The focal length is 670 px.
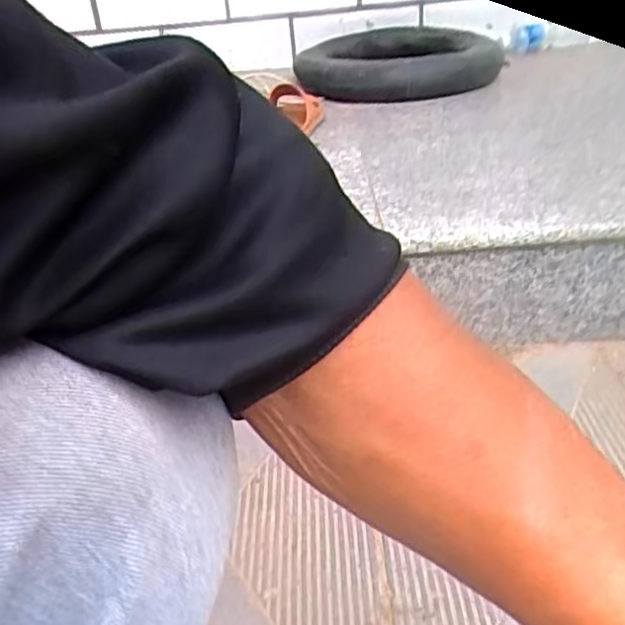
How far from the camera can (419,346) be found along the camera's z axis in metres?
0.197

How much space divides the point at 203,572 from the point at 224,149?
0.379 ft

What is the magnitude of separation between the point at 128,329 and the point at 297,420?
0.221 ft

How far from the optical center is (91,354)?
163 mm

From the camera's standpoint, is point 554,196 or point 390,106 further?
point 390,106

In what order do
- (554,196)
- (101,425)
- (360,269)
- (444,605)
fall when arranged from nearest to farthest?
1. (101,425)
2. (360,269)
3. (444,605)
4. (554,196)

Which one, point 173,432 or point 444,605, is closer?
point 173,432

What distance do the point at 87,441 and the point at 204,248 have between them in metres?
0.055

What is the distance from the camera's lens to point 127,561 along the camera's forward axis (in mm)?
162

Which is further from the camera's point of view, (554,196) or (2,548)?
(554,196)

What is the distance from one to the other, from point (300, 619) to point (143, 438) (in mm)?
403

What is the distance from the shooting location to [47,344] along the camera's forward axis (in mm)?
164

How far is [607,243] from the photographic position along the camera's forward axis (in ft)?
2.353

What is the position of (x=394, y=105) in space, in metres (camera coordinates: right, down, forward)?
(0.151, -0.382, 1.235)

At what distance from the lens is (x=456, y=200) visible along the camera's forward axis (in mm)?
796

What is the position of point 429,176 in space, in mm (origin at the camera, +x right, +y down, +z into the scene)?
(155, -180, 884)

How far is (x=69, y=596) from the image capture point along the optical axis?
161 mm

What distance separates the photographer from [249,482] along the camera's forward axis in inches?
25.98

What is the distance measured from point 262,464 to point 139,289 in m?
0.529

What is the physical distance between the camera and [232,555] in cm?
57.4

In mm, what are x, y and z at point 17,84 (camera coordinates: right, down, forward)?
(-62, -48, 140)

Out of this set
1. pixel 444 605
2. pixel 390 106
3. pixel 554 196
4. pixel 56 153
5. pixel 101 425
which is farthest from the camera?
pixel 390 106

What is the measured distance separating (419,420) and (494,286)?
593 millimetres
